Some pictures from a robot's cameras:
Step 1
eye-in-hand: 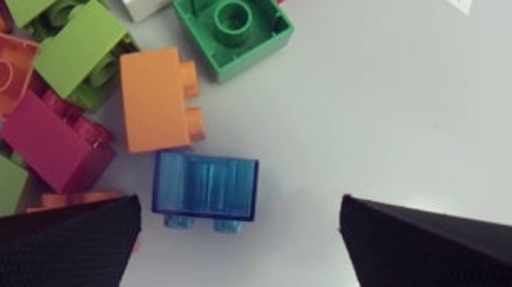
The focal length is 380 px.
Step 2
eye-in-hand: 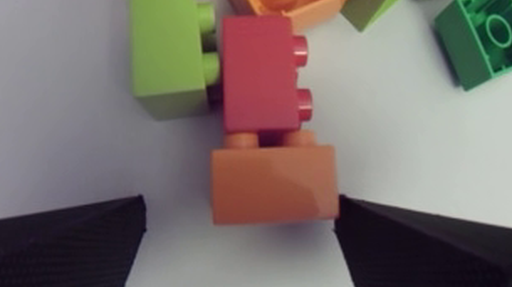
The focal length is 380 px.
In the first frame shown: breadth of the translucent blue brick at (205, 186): 18 mm
